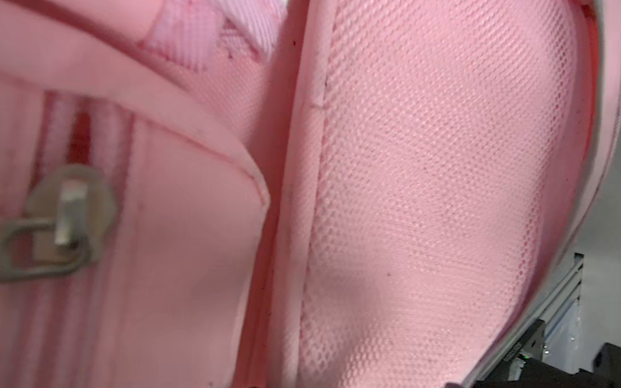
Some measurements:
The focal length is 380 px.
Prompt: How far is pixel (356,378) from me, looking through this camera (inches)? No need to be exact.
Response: 4 in

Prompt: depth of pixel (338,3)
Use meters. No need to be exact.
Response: 0.08 m

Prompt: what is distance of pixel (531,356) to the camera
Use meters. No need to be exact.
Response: 0.46 m

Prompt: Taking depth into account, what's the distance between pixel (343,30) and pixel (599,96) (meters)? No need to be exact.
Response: 0.12 m

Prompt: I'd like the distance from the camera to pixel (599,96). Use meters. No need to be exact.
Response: 0.14 m

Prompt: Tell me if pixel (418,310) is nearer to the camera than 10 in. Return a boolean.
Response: True

